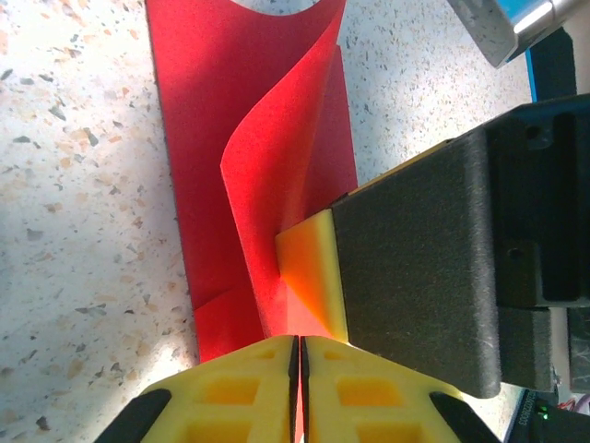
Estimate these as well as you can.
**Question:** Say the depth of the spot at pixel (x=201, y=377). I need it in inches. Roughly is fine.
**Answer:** About 3 inches.

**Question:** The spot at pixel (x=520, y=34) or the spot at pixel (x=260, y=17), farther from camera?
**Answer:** The spot at pixel (x=260, y=17).

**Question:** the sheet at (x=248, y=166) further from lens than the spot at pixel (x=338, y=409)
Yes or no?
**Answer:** Yes.

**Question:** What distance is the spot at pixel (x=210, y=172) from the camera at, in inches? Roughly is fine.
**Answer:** About 5 inches.

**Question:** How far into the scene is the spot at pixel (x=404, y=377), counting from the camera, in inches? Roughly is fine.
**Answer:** About 3 inches.

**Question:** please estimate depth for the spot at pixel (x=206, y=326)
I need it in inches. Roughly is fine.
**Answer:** About 4 inches.

